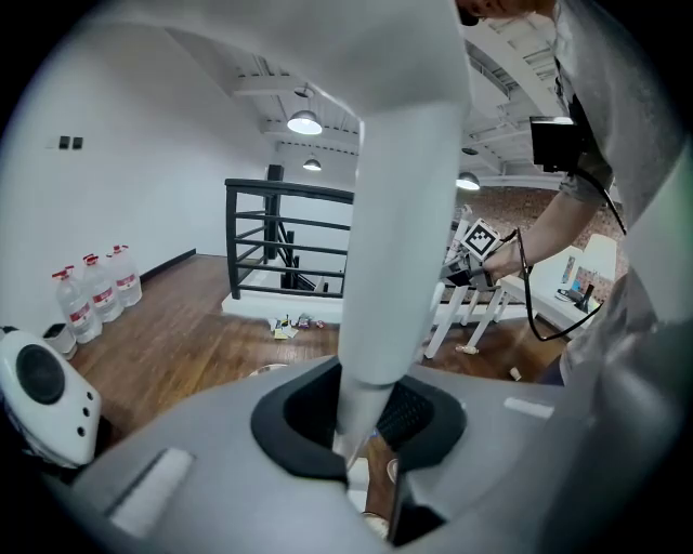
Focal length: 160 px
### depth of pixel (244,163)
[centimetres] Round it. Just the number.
293

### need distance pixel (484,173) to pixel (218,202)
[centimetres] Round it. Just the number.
628

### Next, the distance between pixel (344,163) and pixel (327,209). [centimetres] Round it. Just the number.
182

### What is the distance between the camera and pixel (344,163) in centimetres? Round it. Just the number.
532

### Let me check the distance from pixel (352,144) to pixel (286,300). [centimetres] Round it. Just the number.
449

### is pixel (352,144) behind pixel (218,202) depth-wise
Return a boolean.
True

